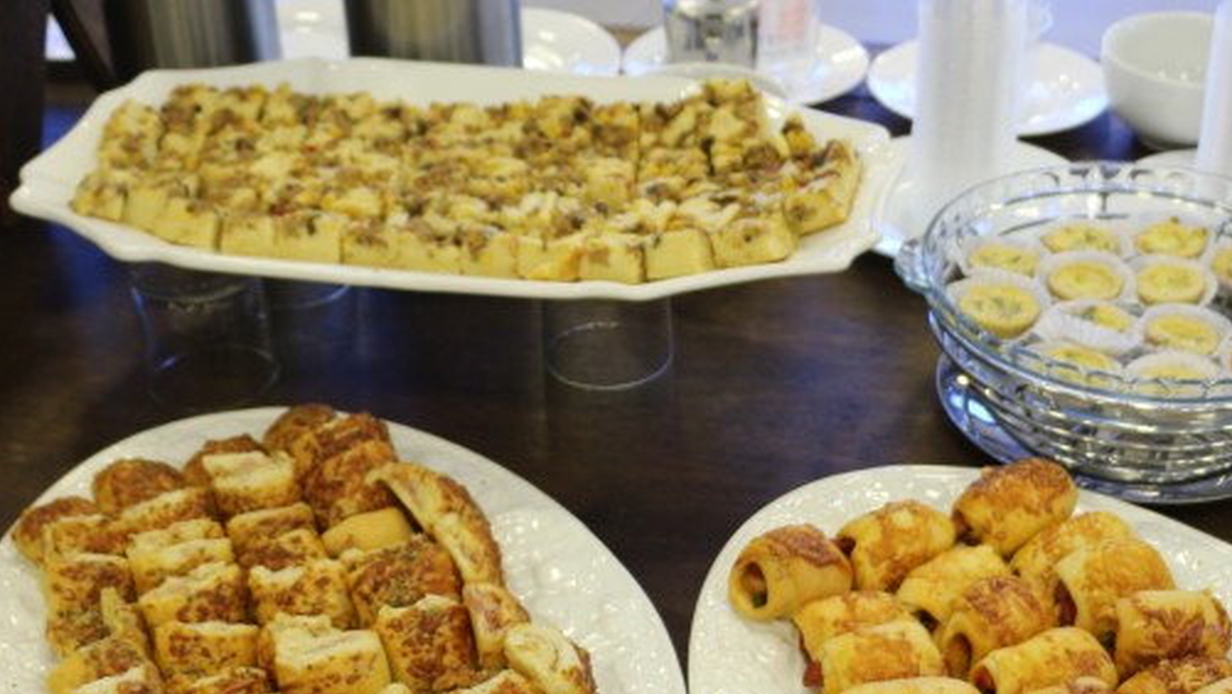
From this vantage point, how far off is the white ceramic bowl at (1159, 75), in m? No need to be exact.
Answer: Approx. 1.41 meters.
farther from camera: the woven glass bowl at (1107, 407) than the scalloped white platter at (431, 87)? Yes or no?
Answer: No.
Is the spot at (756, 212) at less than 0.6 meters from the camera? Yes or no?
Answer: No.
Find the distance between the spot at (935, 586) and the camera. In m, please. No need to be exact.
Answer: Approx. 1.04 meters.
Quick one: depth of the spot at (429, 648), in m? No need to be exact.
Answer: Approx. 1.01 meters.
